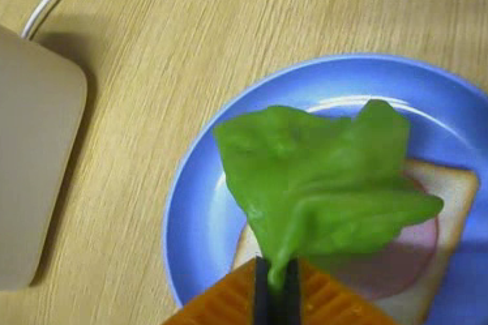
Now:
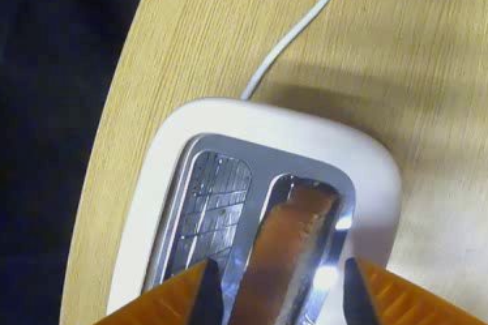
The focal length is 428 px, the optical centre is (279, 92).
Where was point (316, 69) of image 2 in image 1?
[68, 17]
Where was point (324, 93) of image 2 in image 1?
[67, 35]
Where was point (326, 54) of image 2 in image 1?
[78, 4]
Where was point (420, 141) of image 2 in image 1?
[118, 69]
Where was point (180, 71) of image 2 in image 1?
out of view
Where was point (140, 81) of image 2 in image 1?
out of view
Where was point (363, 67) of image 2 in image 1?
[95, 12]
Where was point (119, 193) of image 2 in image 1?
out of view
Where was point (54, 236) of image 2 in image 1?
out of view
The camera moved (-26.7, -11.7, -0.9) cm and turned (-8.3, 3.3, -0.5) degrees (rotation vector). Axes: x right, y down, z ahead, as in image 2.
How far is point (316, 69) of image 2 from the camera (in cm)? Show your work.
In image 1: (68, 17)
Lens distortion: too large to triangulate
Estimated depth ≈ 37.0 cm
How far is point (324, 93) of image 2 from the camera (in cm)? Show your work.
In image 1: (67, 35)
Lens distortion: too large to triangulate
Estimated depth ≈ 36.4 cm
